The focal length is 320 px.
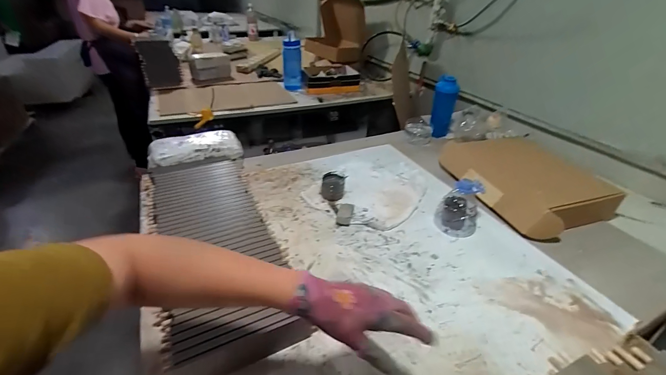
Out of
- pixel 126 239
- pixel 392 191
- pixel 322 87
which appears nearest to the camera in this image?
pixel 126 239

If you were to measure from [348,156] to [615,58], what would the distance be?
3.626ft

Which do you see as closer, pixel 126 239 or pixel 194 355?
pixel 126 239

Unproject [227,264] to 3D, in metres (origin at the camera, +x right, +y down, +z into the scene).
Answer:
(-0.118, 0.086, 0.354)

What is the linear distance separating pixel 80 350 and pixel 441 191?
4.914 feet

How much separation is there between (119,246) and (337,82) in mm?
1831

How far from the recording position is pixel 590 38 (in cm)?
117.7

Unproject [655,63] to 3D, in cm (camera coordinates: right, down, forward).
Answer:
(123.4, -47.3, 120.8)

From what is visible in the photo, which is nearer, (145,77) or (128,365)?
(128,365)

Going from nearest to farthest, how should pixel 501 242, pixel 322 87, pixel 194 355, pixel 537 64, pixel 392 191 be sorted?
pixel 194 355 → pixel 501 242 → pixel 392 191 → pixel 537 64 → pixel 322 87

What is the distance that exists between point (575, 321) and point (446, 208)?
0.330m

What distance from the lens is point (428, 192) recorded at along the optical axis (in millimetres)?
981

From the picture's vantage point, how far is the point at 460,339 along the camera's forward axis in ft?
1.834

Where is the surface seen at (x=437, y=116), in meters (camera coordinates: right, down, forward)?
(0.438, -0.294, 1.319)

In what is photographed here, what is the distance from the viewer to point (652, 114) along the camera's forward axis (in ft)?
4.272

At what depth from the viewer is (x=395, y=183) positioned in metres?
0.945

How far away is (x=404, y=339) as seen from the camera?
547 mm

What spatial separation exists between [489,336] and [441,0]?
1416 mm

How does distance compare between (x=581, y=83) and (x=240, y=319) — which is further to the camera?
(x=581, y=83)

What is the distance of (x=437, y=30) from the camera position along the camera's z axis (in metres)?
1.535

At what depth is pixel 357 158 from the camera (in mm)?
1121

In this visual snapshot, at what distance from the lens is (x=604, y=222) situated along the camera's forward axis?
0.851 meters

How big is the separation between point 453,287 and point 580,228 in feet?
1.487
